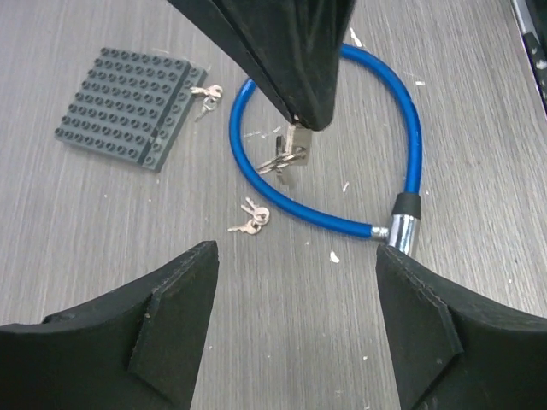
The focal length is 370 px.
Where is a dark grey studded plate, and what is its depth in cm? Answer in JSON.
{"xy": [122, 121], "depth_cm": 39.7}
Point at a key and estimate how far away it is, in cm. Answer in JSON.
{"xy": [250, 228], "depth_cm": 34.3}
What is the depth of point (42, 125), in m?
0.46
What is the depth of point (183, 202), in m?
0.37
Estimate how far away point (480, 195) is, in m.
0.30
